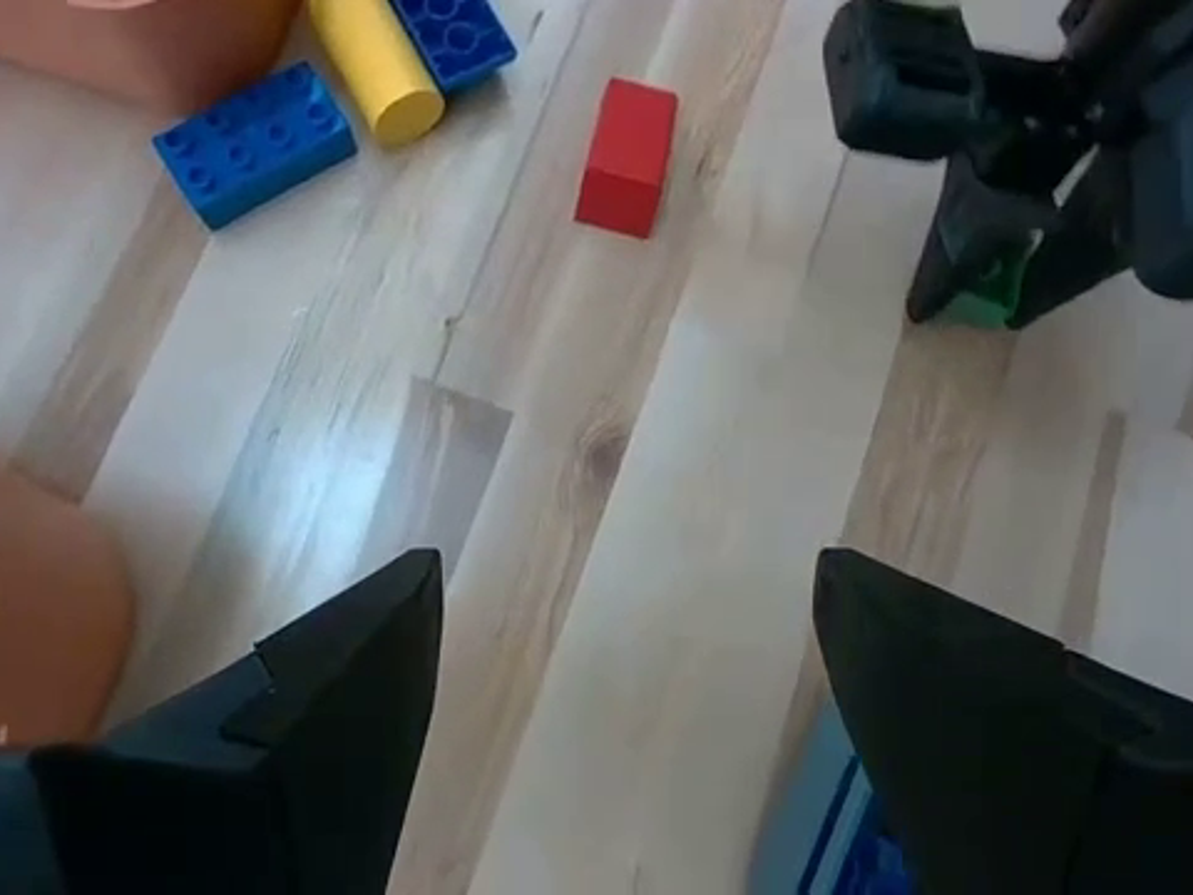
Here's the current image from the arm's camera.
**Question:** Is less or more of the yellow cylinder at 386,85 found on the photo's left half than on its right half?
**Answer:** More.

**Question:** To stop the yellow cylinder at 386,85 from being pushed sideways into the red block at 630,152, which side of the yellow cylinder at 386,85 should a stopper go on, left or right, as the camera sees it?
**Answer:** Right.

**Question:** Which edge should a side-to-side scan start from, left or right, if the red block at 630,152 is meant to come ahead of the small blue block at 242,150?
**Answer:** Right.

